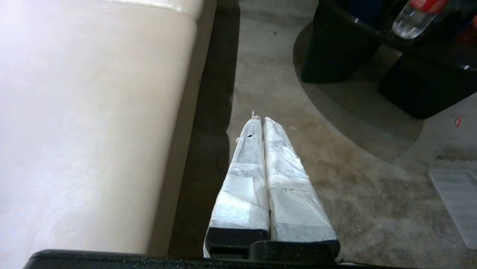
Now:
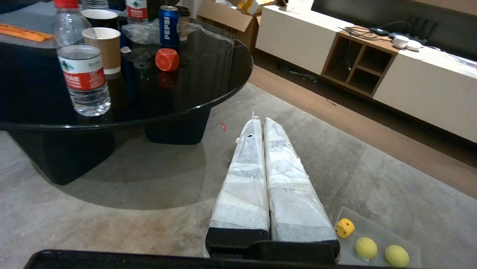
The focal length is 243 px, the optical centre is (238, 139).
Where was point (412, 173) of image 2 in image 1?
out of view
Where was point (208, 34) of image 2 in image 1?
out of view
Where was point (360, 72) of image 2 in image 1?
out of view
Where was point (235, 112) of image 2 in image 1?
hidden
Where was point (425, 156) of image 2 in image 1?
out of view
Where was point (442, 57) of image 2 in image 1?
out of view
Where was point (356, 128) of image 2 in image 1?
hidden
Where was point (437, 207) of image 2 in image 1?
out of view
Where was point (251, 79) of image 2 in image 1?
hidden
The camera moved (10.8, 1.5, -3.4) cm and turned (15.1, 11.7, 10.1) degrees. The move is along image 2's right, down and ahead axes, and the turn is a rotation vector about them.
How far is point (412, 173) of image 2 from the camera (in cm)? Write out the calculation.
In image 1: out of view, so can't triangulate
Depth by eye ≈ 121.1 cm
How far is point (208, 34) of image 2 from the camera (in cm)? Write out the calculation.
In image 1: out of view, so can't triangulate
Depth by eye ≈ 98.3 cm
